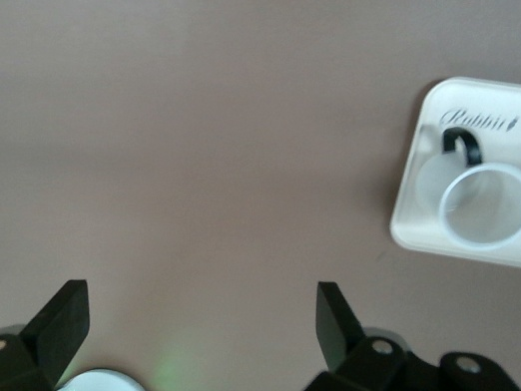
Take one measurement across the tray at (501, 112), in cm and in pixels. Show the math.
True span ≈ 23.0 cm
Edges: (465, 257), (488, 80)
Span in pixels = √((488 - 465)² + (257 - 80)²) = 178 px
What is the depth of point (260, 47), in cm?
46.7
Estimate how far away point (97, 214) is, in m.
0.549
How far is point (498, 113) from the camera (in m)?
0.454
